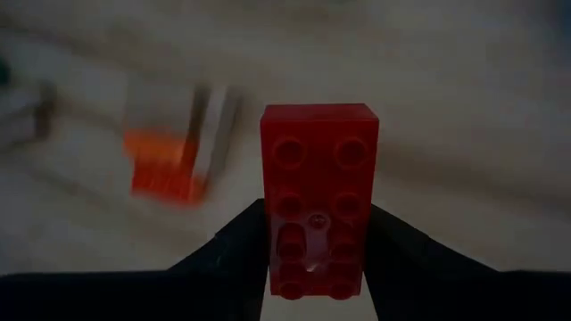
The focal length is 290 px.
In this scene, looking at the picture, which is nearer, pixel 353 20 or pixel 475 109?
pixel 475 109

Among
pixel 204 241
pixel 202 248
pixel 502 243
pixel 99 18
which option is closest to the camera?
pixel 202 248

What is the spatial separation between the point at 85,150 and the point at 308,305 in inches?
11.04

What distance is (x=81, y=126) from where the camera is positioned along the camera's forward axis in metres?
0.31

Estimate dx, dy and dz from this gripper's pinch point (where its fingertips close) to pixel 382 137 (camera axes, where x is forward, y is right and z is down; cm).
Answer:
(12.0, 6.4, -3.7)

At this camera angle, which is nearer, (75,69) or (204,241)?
(204,241)

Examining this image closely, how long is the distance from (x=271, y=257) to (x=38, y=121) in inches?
14.16

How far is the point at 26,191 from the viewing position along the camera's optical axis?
1.105ft

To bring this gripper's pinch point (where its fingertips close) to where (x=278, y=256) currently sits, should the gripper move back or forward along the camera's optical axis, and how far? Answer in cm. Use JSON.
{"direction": "back", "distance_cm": 2.1}

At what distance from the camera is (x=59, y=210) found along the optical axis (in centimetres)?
32.3

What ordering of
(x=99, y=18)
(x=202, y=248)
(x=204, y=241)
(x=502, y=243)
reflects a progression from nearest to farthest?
1. (x=202, y=248)
2. (x=502, y=243)
3. (x=204, y=241)
4. (x=99, y=18)

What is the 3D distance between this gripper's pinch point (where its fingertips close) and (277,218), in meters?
0.03

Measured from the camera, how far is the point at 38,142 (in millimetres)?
329

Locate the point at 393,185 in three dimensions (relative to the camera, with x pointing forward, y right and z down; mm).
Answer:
(228, 83, 18)

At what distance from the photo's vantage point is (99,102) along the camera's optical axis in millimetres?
305

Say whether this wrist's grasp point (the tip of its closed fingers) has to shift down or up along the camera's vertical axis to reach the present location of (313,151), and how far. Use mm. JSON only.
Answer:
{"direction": "up", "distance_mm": 21}

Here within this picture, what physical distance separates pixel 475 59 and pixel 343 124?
19.4 cm

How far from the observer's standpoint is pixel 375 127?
0.08 m

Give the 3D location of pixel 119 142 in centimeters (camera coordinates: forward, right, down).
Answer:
(29.9, -17.5, -2.0)

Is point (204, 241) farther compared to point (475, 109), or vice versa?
point (204, 241)

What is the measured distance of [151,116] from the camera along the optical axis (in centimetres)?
26.9

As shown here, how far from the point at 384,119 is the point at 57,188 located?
35.4cm

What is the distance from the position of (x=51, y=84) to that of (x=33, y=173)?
0.346 feet

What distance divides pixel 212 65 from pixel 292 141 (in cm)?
22.1

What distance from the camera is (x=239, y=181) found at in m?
0.26

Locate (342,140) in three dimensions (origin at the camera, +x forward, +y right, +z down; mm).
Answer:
(77, 14, -6)

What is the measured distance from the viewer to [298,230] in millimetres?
87
